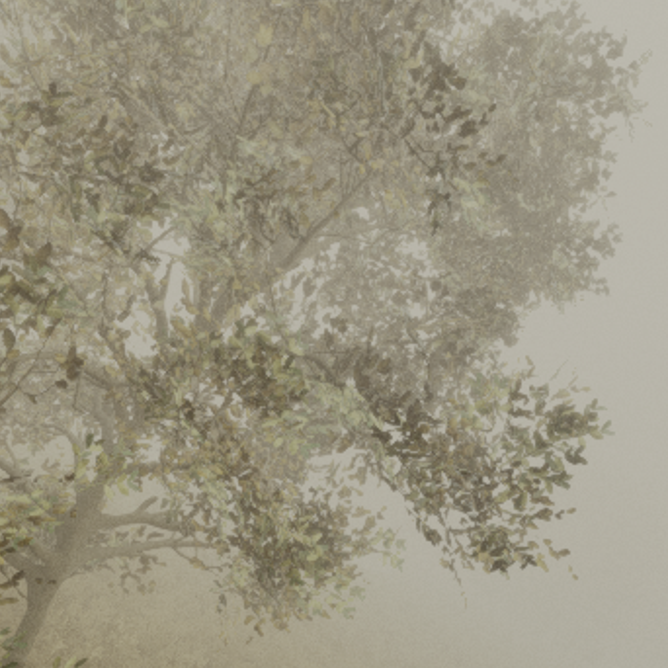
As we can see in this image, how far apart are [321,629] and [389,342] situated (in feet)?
49.1

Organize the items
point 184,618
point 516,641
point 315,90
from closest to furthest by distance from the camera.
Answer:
point 315,90 < point 184,618 < point 516,641

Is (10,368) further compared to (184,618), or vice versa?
(184,618)

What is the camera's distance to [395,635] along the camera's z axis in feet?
81.7

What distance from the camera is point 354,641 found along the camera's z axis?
66.5ft

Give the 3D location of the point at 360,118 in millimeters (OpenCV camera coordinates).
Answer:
(222, -1636, 5110)

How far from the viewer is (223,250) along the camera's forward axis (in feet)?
19.8

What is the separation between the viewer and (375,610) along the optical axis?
27960 millimetres

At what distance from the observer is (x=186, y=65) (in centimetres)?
644

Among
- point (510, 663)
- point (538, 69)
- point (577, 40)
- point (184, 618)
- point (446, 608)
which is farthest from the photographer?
point (446, 608)

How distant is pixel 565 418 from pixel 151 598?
39.8ft

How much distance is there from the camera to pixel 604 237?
31.3 ft

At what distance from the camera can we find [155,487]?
29112 millimetres

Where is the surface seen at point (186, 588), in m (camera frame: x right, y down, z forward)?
(-3.75, 6.59, 15.49)

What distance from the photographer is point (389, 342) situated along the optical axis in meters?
7.64

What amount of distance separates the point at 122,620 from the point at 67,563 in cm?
485

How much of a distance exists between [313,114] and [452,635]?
34.0 m

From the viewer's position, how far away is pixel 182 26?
19.2ft

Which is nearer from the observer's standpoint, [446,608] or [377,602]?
[377,602]

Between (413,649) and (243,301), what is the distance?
2161cm

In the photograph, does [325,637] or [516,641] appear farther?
[516,641]

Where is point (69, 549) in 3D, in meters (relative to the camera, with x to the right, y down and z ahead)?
(-3.38, 2.81, 7.88)
